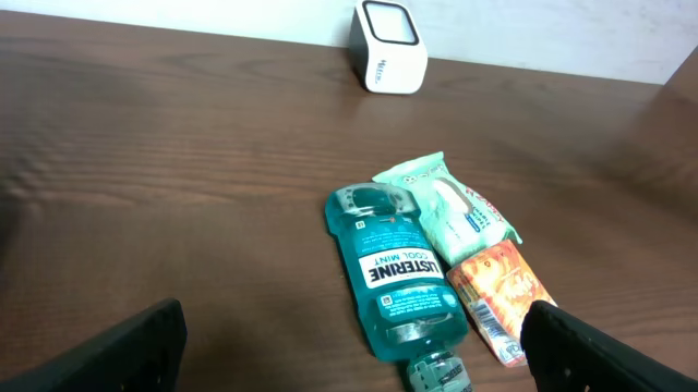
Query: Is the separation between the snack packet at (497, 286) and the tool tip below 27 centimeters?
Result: yes
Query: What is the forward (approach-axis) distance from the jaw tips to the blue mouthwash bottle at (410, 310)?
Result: 8.9 centimeters
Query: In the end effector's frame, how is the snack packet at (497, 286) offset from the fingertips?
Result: right 9.9 centimeters / down 8.7 centimeters / forward 11.6 centimeters
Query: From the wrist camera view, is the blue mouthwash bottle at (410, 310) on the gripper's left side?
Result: no
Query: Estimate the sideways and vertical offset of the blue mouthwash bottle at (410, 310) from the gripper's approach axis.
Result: right 3.6 centimeters / down 8.2 centimeters
